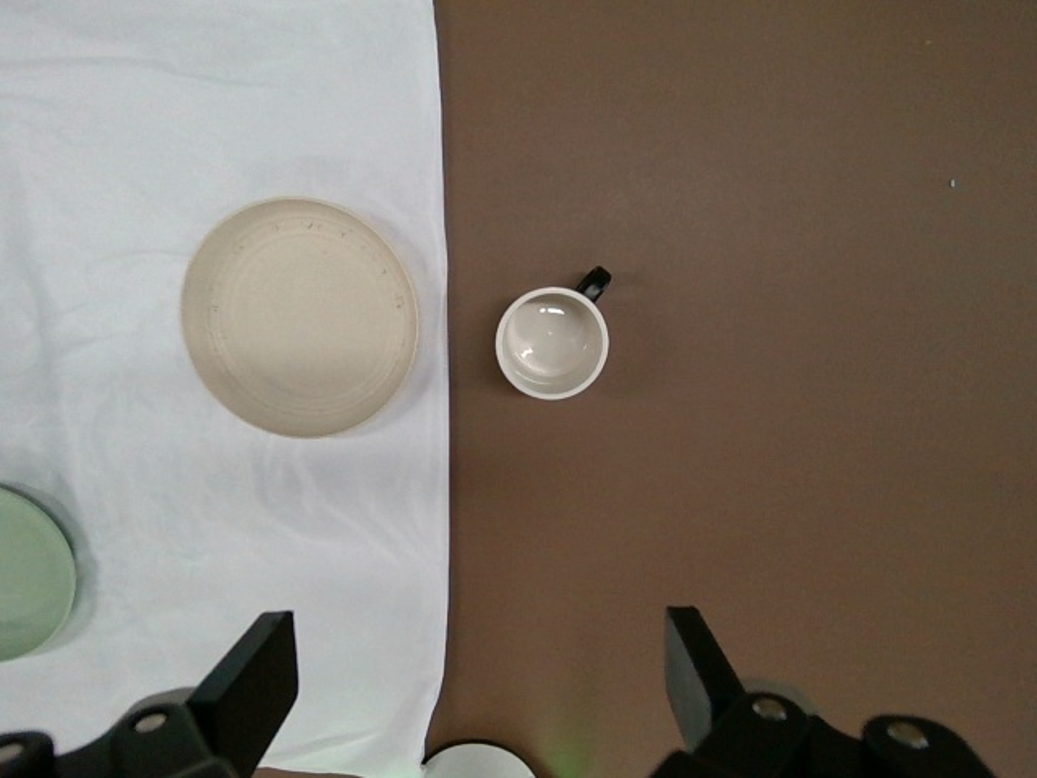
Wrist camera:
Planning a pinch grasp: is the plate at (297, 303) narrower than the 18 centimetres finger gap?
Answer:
no
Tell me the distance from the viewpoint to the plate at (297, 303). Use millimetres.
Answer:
Roughly 602 millimetres from the viewpoint.
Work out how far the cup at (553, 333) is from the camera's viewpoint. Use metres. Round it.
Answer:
About 0.61 metres.
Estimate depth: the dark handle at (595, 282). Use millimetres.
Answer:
That's 577 millimetres.
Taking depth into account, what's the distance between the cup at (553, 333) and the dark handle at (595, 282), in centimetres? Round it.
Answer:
Around 6 centimetres, point to point.
